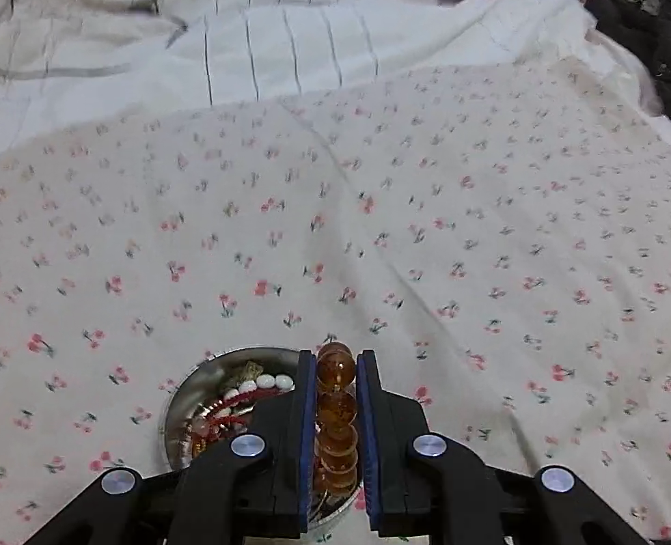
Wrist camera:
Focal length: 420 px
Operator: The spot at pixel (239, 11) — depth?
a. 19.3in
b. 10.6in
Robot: a
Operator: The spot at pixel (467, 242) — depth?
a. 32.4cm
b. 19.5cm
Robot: a
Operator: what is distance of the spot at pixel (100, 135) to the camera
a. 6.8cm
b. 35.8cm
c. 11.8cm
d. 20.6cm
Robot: b
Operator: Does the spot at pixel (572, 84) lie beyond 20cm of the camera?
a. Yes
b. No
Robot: a
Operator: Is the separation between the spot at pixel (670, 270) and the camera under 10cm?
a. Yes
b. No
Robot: b
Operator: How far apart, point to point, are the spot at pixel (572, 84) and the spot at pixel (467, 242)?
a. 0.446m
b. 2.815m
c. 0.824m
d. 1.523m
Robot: a
